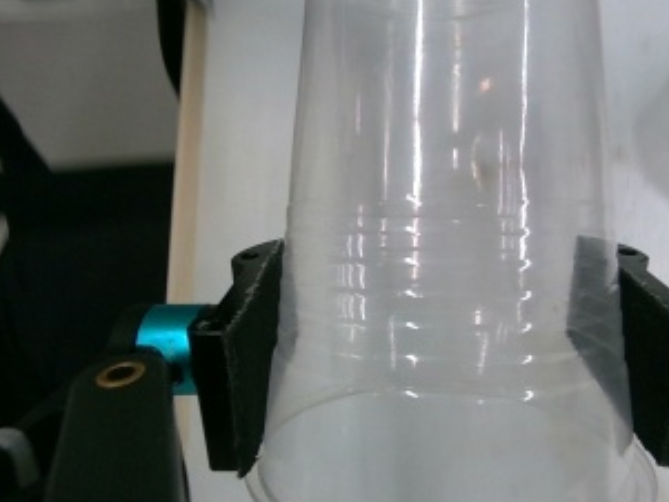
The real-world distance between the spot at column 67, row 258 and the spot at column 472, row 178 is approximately 363 millimeters.
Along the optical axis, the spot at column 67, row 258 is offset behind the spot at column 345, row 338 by 291 millimeters.
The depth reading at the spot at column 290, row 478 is 75 millimeters.
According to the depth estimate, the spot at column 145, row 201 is 420 millimeters from the camera.
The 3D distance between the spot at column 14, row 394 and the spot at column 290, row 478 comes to 319 millimeters.
